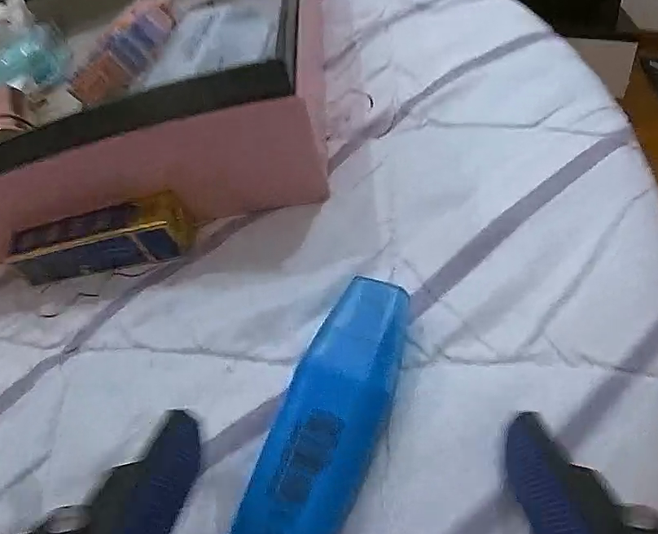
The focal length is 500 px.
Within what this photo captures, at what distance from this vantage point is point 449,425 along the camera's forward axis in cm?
12.4

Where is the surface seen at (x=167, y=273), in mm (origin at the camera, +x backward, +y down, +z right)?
(-171, 2, -57)

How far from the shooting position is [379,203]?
170 mm

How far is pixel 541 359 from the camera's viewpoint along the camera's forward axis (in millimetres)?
129

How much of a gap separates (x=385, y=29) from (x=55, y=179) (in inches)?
6.67

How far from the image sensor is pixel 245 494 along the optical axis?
0.115 metres

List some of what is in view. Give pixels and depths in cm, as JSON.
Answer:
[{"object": "long blue plastic case", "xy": [314, 476], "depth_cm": 11.1}]

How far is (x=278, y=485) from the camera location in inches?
4.41

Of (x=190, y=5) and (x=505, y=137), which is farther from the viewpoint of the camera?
(x=190, y=5)

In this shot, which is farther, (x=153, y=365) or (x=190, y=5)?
(x=190, y=5)

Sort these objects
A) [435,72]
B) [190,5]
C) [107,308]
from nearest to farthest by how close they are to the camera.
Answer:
[107,308]
[435,72]
[190,5]

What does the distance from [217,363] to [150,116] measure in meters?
0.078

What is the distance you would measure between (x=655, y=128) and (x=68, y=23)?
1.338 m

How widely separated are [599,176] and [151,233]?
0.160 metres

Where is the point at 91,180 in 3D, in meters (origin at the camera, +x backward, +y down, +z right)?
(-0.162, -0.031, -0.084)

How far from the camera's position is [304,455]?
0.115m

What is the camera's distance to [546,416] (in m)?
0.120

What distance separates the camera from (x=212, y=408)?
0.453 feet
